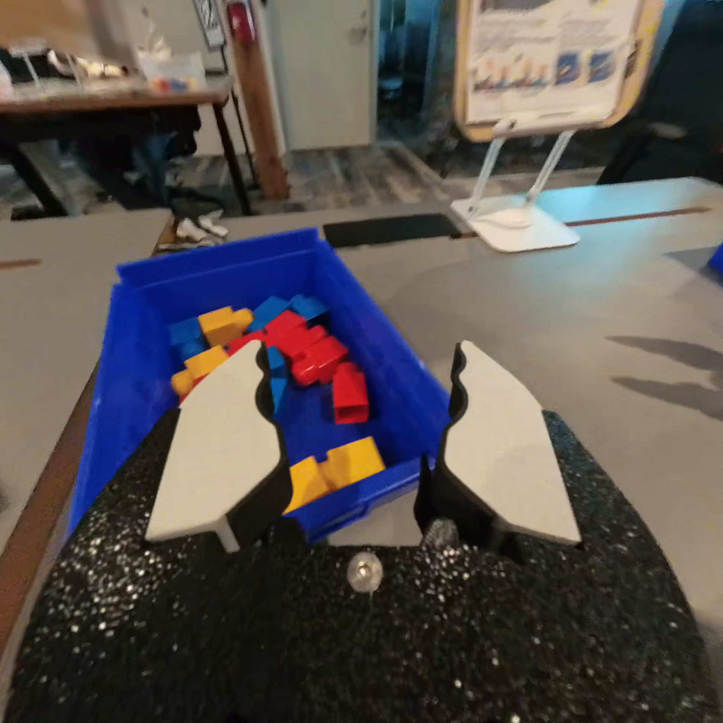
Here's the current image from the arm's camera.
### Straight-line distance, the spot at (586, 443) to the spot at (488, 424) (cm)?
Estimated: 27.2cm.

### Relative to the camera, is the spot at (586, 443) nearer than the spot at (252, 258)? Reply YES or NO.
YES

### ok so the spot at (662, 646) and the spot at (201, 198), which one is further away from the camera in this shot
The spot at (201, 198) is further.

### Which is nearer to the camera, would you say: the spot at (488, 424) or the spot at (564, 12)?
It looks like the spot at (488, 424) is nearer.

### depth of the spot at (392, 306)
Use cm.
That's 42.2cm.

